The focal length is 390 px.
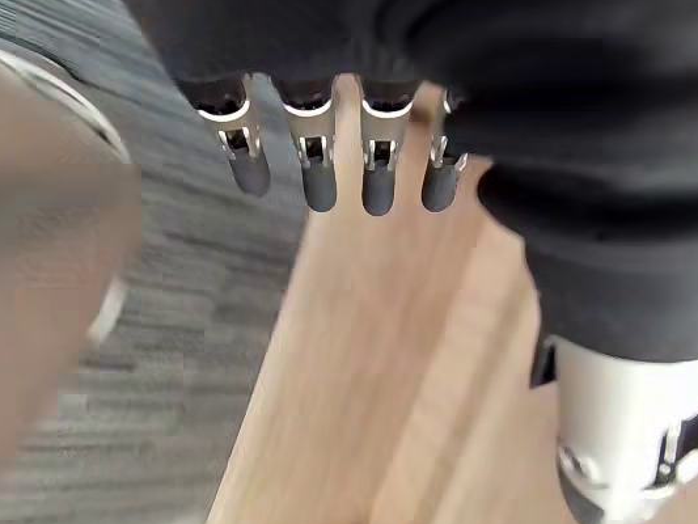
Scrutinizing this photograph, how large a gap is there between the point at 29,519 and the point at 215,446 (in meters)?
0.277

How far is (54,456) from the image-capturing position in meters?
0.592

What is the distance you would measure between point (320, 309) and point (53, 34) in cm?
50.0

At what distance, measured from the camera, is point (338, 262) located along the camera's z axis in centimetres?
68.9

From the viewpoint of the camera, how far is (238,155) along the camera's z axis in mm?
137

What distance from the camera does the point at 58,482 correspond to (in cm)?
60.4

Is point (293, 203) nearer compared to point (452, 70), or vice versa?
point (452, 70)

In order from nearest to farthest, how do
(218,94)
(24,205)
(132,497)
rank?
(218,94), (24,205), (132,497)

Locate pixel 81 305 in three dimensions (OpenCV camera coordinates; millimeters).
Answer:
(-100, 17, 151)

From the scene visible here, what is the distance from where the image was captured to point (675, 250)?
0.150 feet

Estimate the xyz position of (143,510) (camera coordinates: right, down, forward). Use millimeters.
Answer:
(-359, 435, 688)

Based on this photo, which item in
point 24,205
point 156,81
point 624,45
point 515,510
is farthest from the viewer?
point 156,81

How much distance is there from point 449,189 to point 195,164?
1.710ft

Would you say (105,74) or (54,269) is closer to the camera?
(54,269)

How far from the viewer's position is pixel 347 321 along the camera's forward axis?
73.1cm

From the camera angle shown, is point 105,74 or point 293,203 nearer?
point 105,74

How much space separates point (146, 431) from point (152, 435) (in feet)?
0.047

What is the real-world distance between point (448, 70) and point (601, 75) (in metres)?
0.022

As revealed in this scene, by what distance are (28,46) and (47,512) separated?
0.651 m

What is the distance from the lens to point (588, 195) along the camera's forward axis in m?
0.052

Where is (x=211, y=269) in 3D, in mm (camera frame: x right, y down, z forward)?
(-220, 12, 643)

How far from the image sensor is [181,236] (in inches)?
23.86

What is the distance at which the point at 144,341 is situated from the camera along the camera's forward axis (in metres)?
0.618
